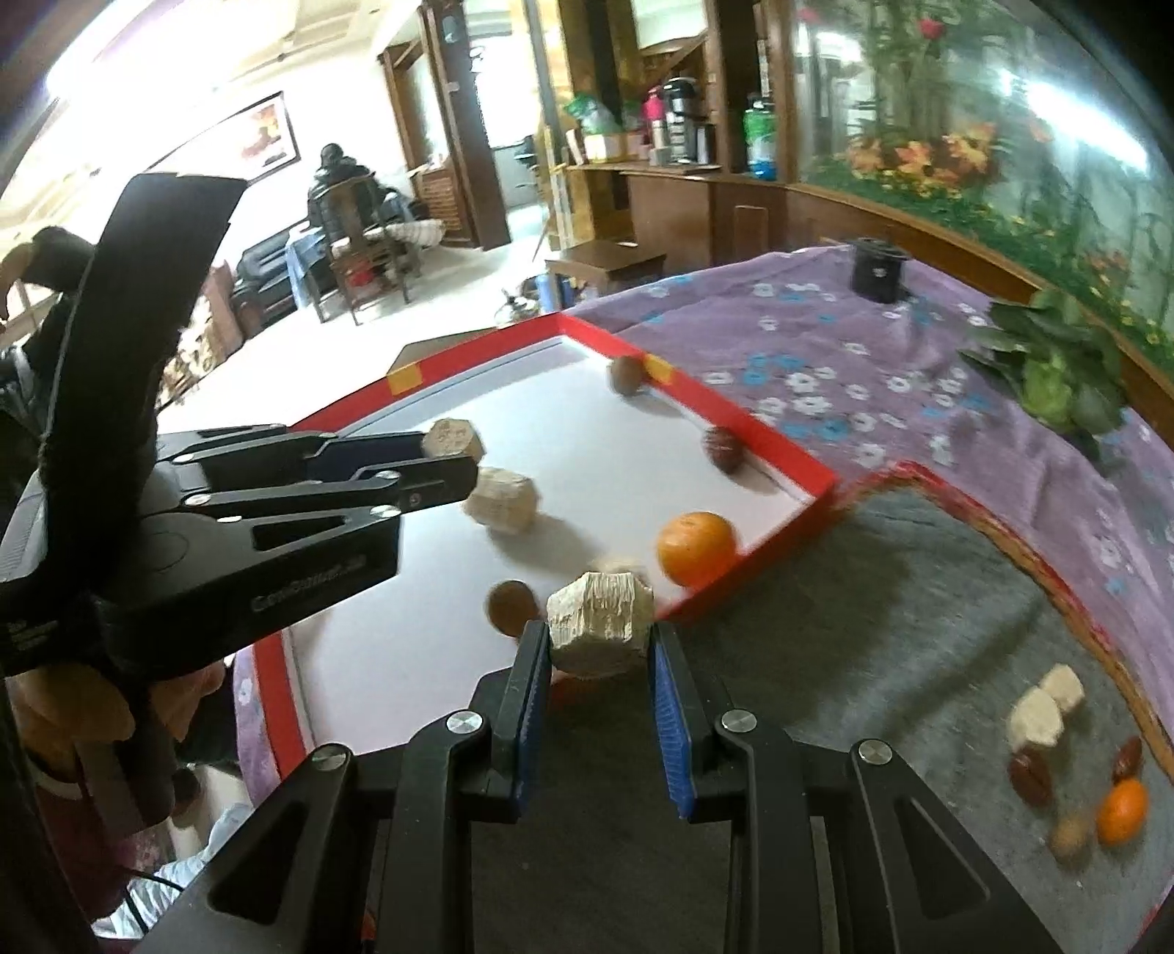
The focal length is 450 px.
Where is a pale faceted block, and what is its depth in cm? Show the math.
Position in the image: (600, 621)
Edge pixels: (548, 627), (653, 623)
Size in the image = sqrt((653 - 548)^2 + (627 - 623)^2) = 105 px
Actual size: about 2.7 cm
Distance from the camera = focal length * actual size / size in the image = 450 * 2.7 / 105 = 11.6 cm
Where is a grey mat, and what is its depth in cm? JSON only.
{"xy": [880, 624], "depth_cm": 16.5}
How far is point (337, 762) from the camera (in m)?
0.062
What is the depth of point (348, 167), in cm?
186.1
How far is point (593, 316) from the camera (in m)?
0.366
